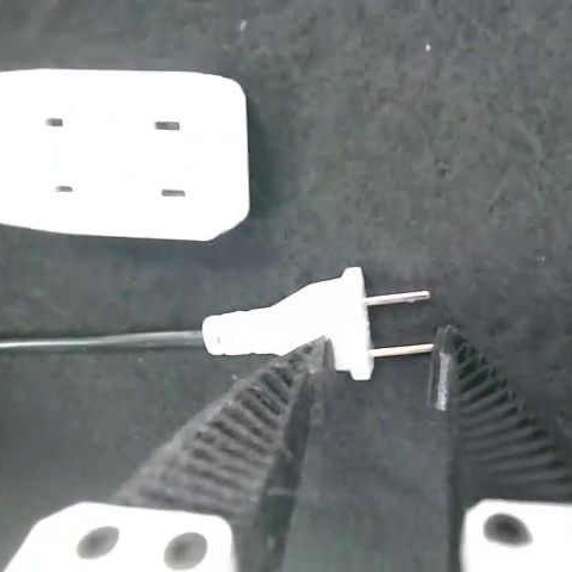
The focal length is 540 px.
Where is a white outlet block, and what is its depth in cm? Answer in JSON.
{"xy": [105, 154], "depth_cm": 9.9}
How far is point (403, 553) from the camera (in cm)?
14.0
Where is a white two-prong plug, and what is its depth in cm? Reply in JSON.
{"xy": [330, 309], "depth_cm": 11.6}
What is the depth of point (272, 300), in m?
0.120
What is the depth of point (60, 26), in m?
0.105
